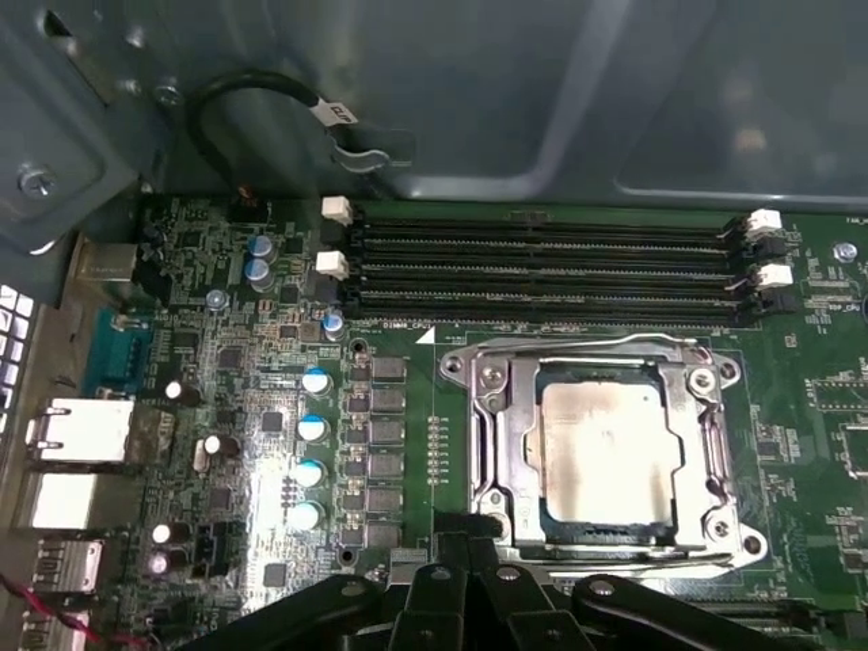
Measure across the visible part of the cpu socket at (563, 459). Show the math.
True size: about 8.4 cm
Endpoints: (469, 463), (728, 454)
Size in the image = sqrt((728 - 469)^2 + (463 - 454)^2) = 259 px
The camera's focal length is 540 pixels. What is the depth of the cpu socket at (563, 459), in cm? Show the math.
Distance = focal length * true size / size in the image = 540 * 8.4 / 259 = 17.5 cm
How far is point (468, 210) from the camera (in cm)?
20.0
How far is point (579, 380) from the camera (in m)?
0.177
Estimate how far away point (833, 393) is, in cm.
18.5
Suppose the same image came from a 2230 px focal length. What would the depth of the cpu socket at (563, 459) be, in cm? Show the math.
Distance = focal length * true size / size in the image = 2230 * 8.4 / 259 = 72.3 cm
